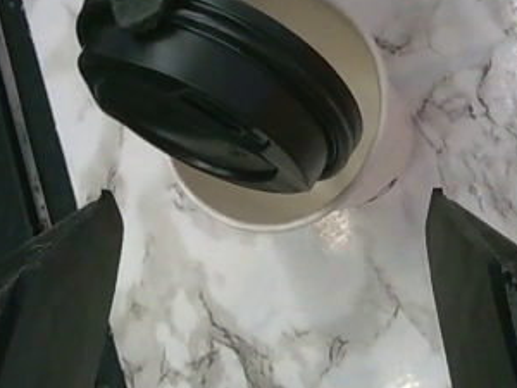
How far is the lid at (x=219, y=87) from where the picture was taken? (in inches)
I'd say 6.3 in.
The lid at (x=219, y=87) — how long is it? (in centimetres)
It's 8.0 cm long.
